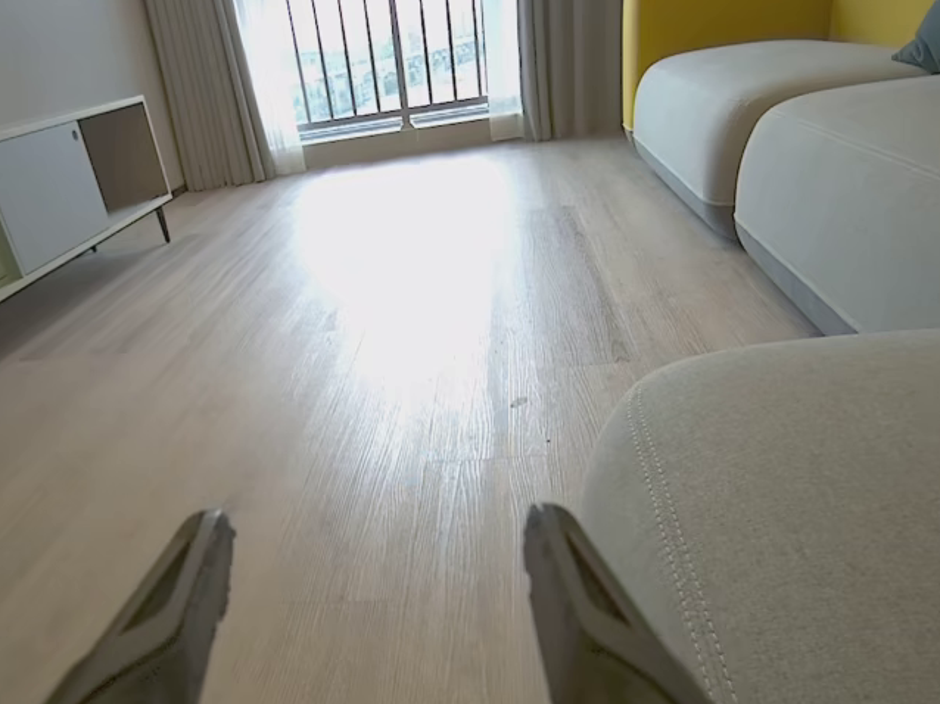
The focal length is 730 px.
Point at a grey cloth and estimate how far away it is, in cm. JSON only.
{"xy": [218, 127], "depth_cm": 365.6}
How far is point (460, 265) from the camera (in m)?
1.941
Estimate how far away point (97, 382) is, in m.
1.638
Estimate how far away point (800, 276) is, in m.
1.242
